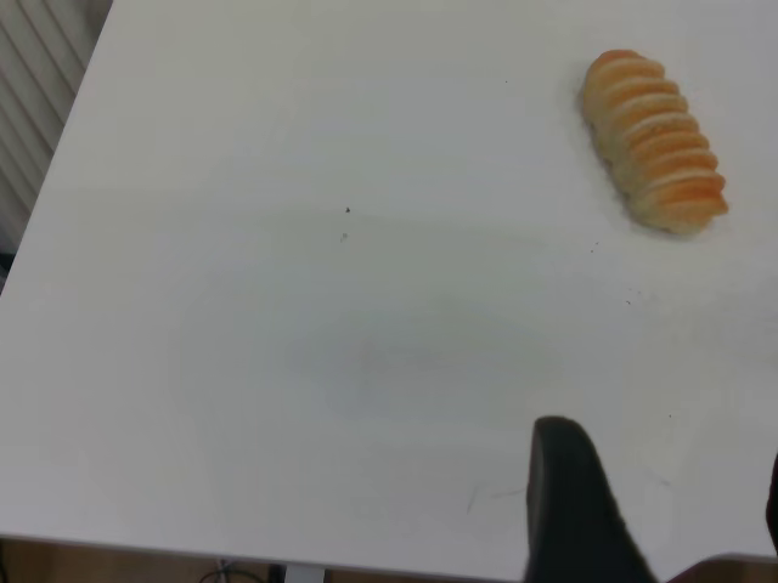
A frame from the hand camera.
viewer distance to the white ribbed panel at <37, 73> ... 28.0 inches
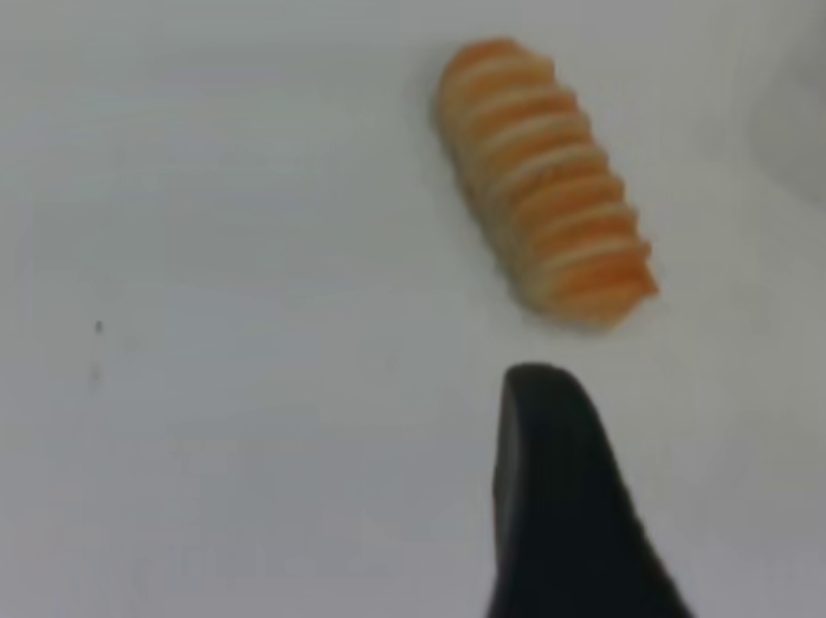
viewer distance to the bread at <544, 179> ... 19.9 inches
